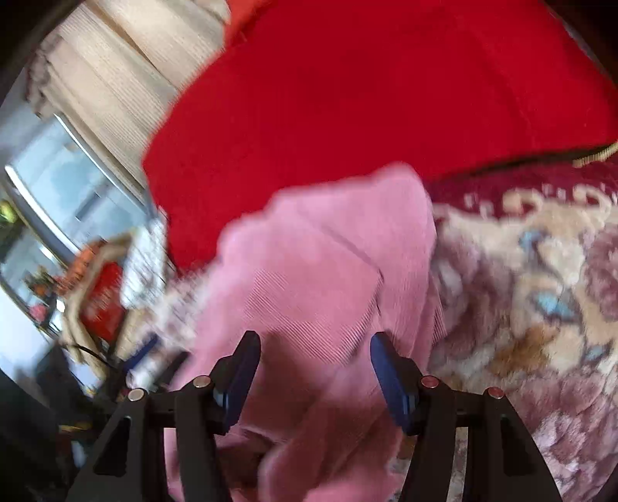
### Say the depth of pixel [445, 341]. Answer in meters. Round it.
0.15 meters.

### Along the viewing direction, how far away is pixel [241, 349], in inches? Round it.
4 inches.

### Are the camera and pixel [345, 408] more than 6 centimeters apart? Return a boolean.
True

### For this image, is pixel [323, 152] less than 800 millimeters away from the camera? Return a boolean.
True

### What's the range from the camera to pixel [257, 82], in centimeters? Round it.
37 centimeters.

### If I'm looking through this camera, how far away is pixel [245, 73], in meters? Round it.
0.37 meters.

